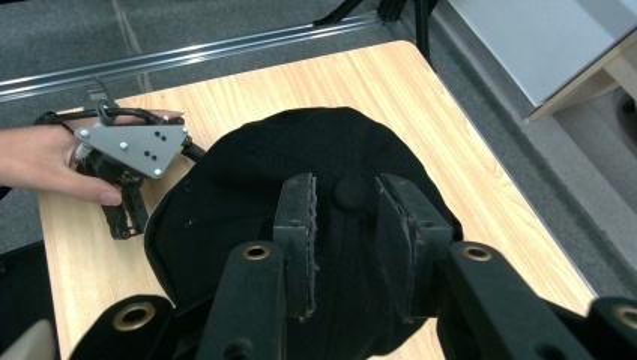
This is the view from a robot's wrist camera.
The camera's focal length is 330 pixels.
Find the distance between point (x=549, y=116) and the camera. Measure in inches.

56.2

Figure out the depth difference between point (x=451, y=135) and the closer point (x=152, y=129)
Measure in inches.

8.8

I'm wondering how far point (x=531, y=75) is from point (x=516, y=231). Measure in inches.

45.1

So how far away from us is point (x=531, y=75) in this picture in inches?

51.6

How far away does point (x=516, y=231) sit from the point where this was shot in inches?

17.9

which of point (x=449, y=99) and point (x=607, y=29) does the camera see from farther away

point (x=607, y=29)

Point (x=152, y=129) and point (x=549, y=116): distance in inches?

64.8

